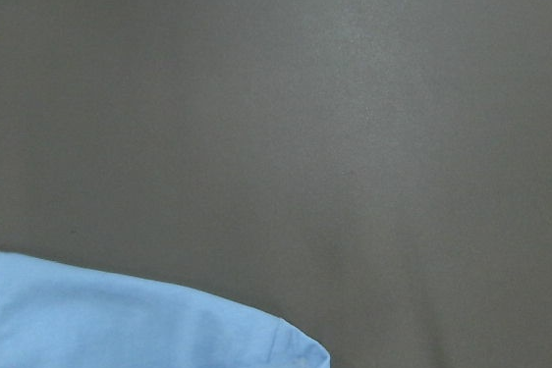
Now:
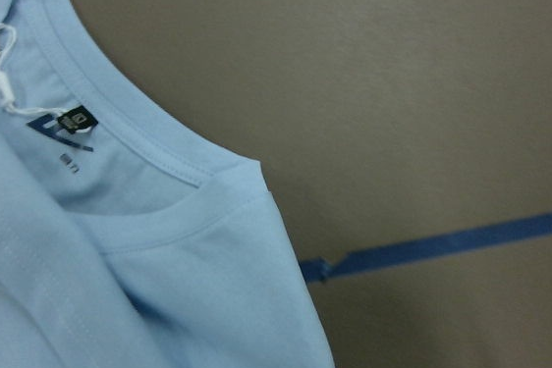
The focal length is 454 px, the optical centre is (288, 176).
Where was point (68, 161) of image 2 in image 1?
out of view
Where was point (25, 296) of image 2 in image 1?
out of view
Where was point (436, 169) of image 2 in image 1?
out of view
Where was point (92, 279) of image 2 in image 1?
out of view
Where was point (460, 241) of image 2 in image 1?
out of view
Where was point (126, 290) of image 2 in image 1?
out of view
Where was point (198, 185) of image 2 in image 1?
out of view
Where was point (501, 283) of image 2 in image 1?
out of view
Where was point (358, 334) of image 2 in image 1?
out of view
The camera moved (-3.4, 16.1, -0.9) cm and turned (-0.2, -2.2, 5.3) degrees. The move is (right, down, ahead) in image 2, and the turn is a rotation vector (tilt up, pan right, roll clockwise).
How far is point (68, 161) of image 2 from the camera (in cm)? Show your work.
Same point in image 1: out of view, so can't triangulate
Estimated depth: about 22.0 cm
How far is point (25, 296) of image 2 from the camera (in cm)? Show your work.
Same point in image 1: out of view, so can't triangulate
Estimated depth: about 18.6 cm
